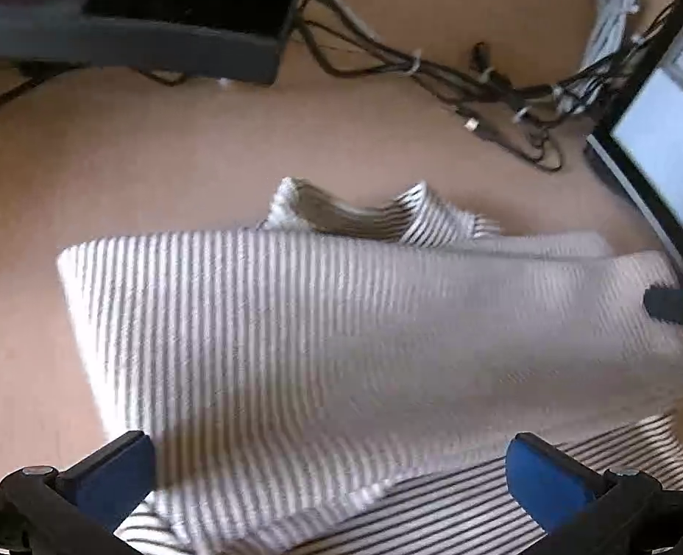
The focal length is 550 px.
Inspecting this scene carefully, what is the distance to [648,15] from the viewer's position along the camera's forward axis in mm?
446

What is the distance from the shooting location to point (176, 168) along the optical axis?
0.29 m

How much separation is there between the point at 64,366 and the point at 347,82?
12.23 inches

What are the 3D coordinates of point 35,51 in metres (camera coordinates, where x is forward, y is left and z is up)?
(0.164, 0.108, 0.083)

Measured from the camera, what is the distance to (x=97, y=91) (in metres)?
0.31

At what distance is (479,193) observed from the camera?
1.252ft

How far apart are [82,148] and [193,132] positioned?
0.228 ft

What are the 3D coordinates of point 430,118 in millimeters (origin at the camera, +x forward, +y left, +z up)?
(429, -72, 129)

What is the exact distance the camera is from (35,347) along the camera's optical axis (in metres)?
0.19

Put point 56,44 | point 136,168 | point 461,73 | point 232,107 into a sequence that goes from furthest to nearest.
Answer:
1. point 461,73
2. point 232,107
3. point 136,168
4. point 56,44

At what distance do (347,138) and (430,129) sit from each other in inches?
3.36

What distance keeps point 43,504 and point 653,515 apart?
0.342 ft

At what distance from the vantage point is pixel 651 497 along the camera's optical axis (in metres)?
0.08

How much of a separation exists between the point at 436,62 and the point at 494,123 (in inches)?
2.99

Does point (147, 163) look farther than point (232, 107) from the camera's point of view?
No

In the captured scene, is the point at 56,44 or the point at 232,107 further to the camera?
the point at 232,107

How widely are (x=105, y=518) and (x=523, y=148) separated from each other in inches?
17.59

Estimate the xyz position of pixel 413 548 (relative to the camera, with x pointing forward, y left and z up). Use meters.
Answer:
(0.181, -0.026, -0.097)

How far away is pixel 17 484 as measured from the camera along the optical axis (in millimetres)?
80

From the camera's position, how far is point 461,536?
0.19m

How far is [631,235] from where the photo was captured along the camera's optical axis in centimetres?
43.8

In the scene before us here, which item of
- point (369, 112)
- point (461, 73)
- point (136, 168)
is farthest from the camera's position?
point (461, 73)

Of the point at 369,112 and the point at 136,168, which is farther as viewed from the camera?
the point at 369,112
